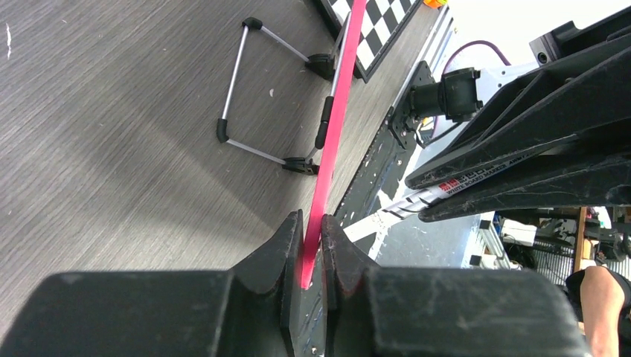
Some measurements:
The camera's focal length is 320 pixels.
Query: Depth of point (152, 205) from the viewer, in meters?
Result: 0.308 m
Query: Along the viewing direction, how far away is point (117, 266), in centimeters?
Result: 28.7 cm
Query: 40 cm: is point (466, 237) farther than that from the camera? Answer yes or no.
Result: yes
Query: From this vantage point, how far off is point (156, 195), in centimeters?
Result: 31.0 cm
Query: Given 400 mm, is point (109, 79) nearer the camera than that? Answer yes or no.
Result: yes
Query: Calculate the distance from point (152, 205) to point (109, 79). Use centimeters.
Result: 11.9 cm
